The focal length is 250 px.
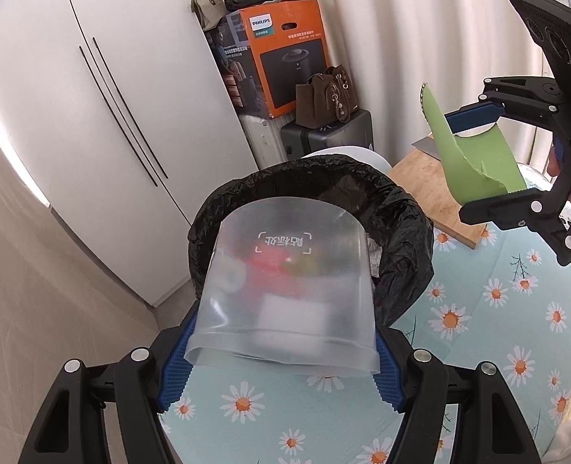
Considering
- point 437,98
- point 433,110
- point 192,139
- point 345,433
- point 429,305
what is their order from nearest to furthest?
point 433,110
point 345,433
point 429,305
point 437,98
point 192,139

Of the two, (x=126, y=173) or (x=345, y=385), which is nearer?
(x=345, y=385)

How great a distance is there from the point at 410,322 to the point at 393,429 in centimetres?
15.7

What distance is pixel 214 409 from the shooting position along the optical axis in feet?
0.964

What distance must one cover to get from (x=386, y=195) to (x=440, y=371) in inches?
8.91

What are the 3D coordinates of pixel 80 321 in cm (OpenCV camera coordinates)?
(-62.3, 26.7, 54.2)

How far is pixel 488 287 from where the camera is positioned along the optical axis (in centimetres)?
30.8

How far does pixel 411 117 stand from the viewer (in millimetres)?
945

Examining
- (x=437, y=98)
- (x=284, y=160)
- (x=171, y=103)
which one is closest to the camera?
(x=437, y=98)

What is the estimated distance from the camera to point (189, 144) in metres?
1.099

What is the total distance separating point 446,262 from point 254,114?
1.074 m

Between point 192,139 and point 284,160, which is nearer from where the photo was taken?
point 192,139

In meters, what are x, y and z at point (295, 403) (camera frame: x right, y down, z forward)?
(0.015, 0.230, 0.282)

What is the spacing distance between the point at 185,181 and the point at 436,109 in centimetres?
122.0

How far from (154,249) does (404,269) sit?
129.8 centimetres

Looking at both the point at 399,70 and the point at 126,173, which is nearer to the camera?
the point at 399,70

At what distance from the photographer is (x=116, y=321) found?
0.758 meters

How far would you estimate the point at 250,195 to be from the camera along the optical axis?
1.130 feet

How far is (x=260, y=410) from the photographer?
11.18 inches

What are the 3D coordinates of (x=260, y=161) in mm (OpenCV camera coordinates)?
(-138, -400, 1386)

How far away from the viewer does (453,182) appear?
108 millimetres

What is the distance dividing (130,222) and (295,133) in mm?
886

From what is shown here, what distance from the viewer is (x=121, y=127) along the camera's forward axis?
0.842 meters
